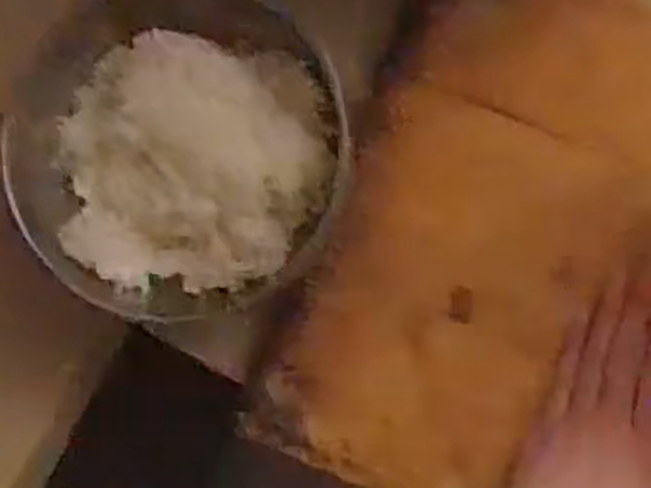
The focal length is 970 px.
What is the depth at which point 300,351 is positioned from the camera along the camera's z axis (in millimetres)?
535

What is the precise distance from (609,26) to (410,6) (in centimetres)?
10.7

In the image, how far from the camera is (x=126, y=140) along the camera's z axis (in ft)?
1.69

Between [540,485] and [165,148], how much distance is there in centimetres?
25.5

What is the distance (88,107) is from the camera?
0.53 m

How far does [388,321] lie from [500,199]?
9.2 cm

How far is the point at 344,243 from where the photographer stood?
0.53 metres

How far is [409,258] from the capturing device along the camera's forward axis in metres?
0.54

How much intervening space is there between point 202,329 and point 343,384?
3.27 inches

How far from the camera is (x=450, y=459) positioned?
533mm

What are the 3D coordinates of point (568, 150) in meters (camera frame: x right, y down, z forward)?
(0.132, -0.051, 0.525)

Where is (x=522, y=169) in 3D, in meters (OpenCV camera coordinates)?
(0.109, -0.041, 0.531)

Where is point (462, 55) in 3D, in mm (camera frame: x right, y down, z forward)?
(76, -103, 538)

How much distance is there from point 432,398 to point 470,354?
3.3cm

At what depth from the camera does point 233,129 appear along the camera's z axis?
0.51 metres

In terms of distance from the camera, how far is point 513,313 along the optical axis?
0.53 m

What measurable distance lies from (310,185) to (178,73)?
0.292 ft

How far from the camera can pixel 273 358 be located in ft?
1.76
